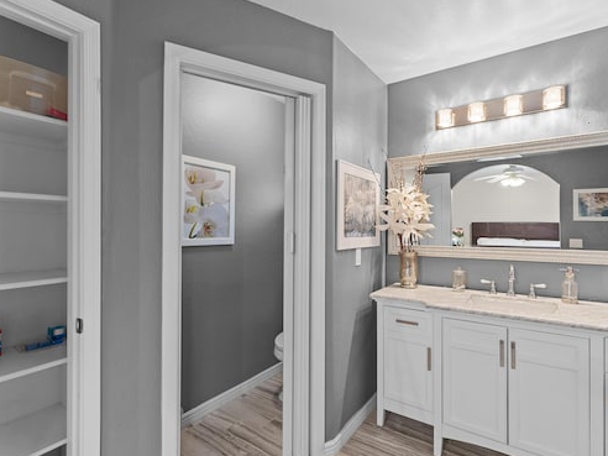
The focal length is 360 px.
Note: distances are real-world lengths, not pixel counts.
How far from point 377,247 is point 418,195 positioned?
519 millimetres

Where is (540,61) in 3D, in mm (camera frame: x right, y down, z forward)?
(1543, -1088, 2342)

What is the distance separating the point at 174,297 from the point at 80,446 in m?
0.63

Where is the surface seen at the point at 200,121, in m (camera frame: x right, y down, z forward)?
(-0.75, -0.78, 2.61)

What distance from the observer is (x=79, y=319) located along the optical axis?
52.6 inches

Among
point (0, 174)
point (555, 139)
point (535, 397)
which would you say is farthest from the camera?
point (555, 139)

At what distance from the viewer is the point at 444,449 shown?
7.36 feet

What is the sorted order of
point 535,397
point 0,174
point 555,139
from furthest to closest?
point 555,139 > point 535,397 > point 0,174

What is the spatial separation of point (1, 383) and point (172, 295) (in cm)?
75

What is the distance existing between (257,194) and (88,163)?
1.86m

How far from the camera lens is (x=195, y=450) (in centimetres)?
221

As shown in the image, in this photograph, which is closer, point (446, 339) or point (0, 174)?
point (0, 174)

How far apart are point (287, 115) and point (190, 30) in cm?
71

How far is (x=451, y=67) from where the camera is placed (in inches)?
105

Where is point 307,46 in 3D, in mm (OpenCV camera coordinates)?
(17, -1061, 2092)

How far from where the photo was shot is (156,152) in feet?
5.11

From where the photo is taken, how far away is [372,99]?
107 inches

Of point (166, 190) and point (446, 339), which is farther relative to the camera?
point (446, 339)

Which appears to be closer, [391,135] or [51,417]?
[51,417]

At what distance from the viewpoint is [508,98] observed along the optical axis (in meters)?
2.41

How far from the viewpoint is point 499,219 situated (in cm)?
247

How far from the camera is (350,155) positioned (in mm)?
2407

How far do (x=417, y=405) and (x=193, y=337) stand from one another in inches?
61.9
